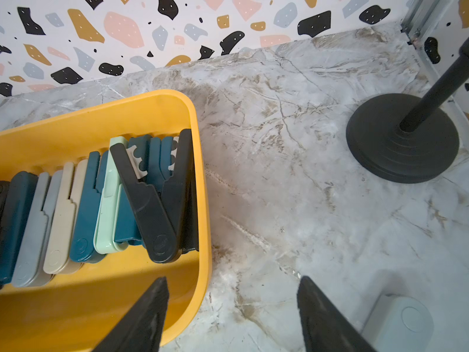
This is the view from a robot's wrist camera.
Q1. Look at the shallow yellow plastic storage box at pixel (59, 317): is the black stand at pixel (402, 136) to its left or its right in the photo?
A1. right

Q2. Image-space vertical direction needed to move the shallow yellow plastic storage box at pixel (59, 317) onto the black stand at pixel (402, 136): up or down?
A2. up

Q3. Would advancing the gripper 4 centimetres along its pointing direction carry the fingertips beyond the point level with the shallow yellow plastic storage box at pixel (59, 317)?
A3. no

